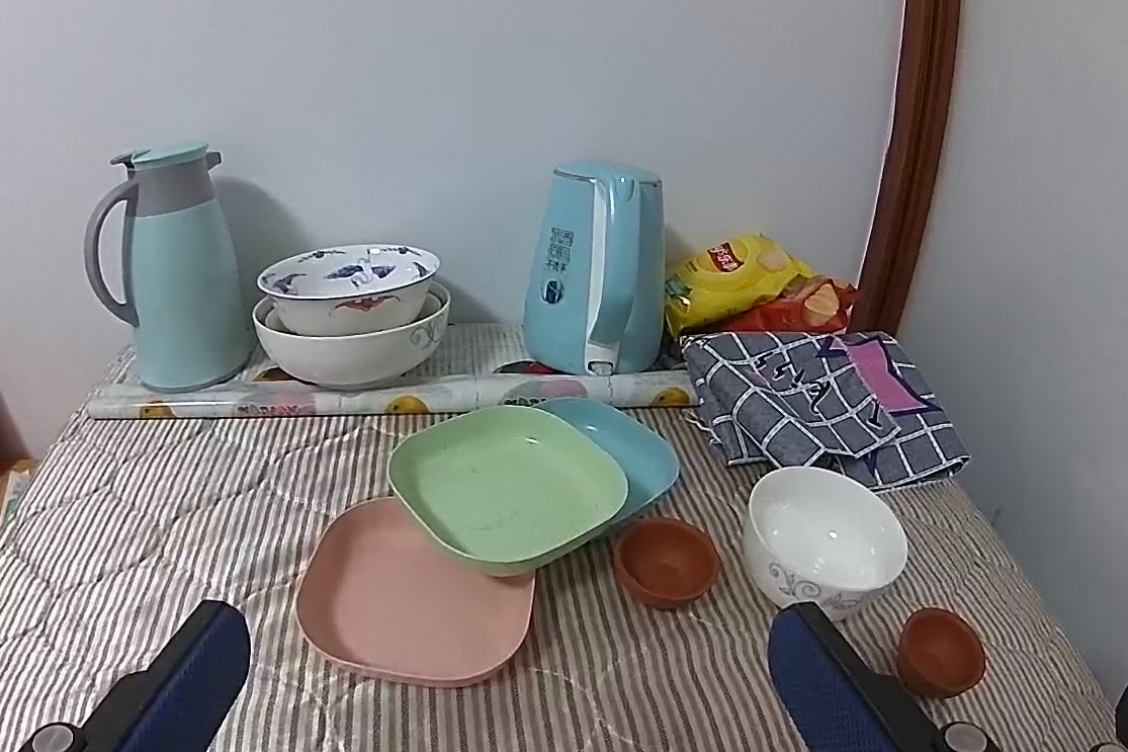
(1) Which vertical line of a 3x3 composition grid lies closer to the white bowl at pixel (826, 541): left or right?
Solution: right
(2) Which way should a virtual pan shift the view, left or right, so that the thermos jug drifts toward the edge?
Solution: right
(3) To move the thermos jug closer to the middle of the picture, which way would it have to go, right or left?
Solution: right
